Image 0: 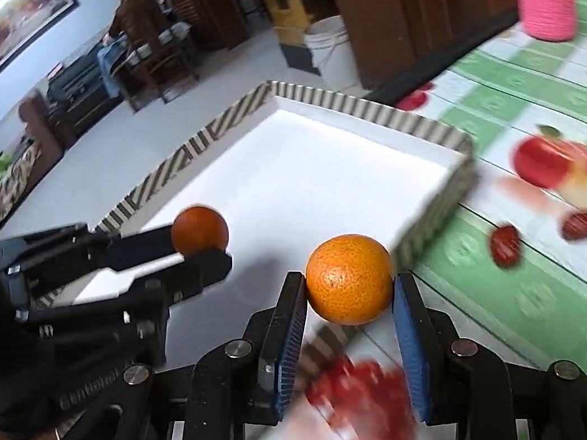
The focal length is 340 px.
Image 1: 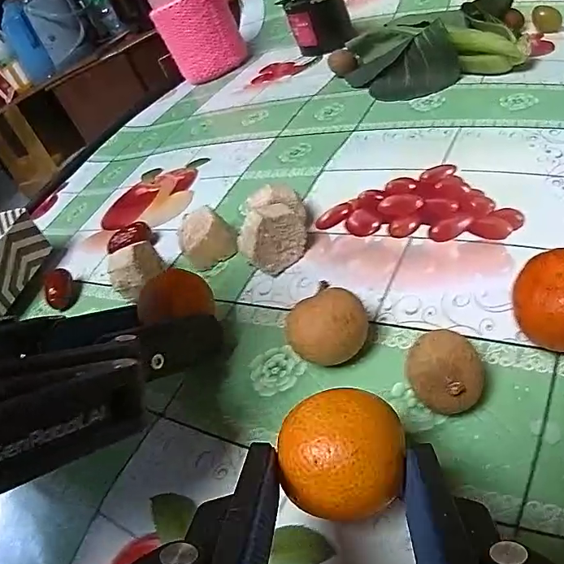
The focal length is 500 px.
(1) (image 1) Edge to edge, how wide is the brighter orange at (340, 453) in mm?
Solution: 30 millimeters
